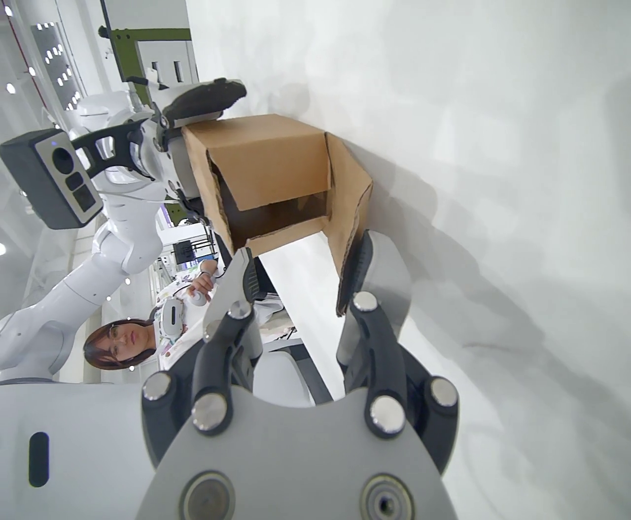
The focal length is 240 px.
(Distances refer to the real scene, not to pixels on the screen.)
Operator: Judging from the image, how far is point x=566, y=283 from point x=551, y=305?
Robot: about 0.9 cm
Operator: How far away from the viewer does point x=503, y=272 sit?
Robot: about 8.4 cm
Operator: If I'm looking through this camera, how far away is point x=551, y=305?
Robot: about 7.2 cm
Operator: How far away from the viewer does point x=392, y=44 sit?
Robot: about 9.5 cm
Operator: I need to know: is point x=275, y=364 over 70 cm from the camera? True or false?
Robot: false
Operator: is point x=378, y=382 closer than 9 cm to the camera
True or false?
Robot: true
